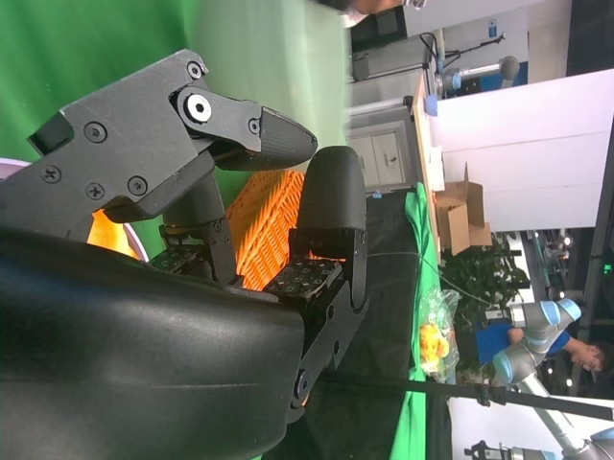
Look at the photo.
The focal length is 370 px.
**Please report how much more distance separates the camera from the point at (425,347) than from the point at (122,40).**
about 2.4 feet

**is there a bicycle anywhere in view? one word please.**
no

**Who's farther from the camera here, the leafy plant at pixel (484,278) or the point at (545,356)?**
the leafy plant at pixel (484,278)

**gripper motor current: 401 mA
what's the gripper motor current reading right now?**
401 mA

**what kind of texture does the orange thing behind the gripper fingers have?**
it has a woven, wicker-like texture.

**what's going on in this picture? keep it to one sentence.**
a black robot gripper reaches over a green-covered table with an orange woven basket on it, in a lab-like room with other robot arms, a cardboard box and a plant in the background.

